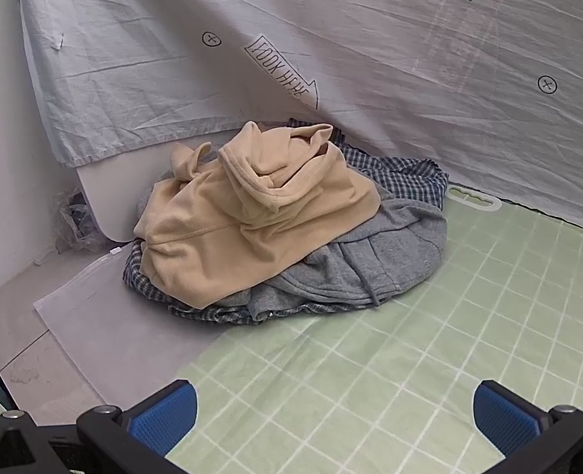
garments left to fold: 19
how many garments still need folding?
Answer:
19 garments
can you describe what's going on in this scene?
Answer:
there's a heap of crumpled fabric, with tan, grey and checked pieces, sitting on a pale green surface with a white grid. a creased grey sheet with printed markings hangs behind it, and some clear plastic is off to the left. two blue gripper pads show at the bottom of the view.
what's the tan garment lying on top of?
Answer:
grey and checked clothes
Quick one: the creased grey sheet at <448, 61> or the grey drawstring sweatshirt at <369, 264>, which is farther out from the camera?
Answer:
the creased grey sheet
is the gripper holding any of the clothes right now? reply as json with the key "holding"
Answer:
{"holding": false}
